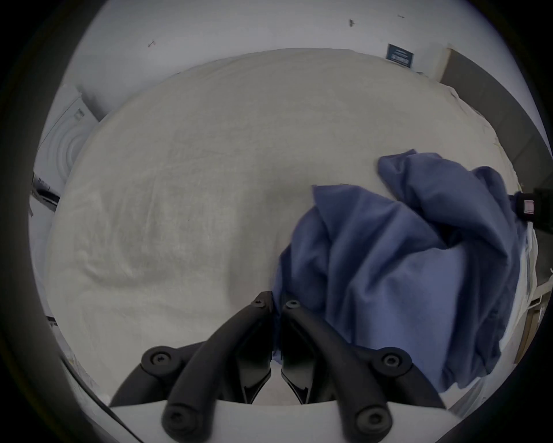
- Can you tell if the point at (256, 152) is closer to the camera than the point at (382, 110)?
- Yes
- Check whether the distance from the camera to the point at (245, 170) exceeds 200 mm.
- No
- I need the actual distance from the point at (382, 110) to the point at (193, 273), not the on-screen one. Tell me briefly.
- Straight-line distance, the point at (382, 110) to the point at (193, 273): 342 mm.
- From the camera, how far is the point at (162, 272)? Tell me briefly.
- The point at (162, 272) sits 125 mm from the camera.
- How far do you reckon the point at (210, 221) is from the point at (256, 152)? Tell me briefly.
- From the point at (210, 221) to the point at (256, 152) it is 87 mm.
- What distance separates the point at (193, 273) from the camera? Tell me briefly.
- From the viewpoint of this photo, the point at (193, 273) is 125 mm away.
- What's the length of the vector from the point at (245, 170) to the point at (239, 204)? Tell me briefly.
- From the point at (245, 170) to the point at (239, 204) it is 38 mm.
- What's the z-distance of the point at (210, 221) from the camera? Tell me briefly.
- The distance from the camera to the point at (210, 221) is 140 mm.
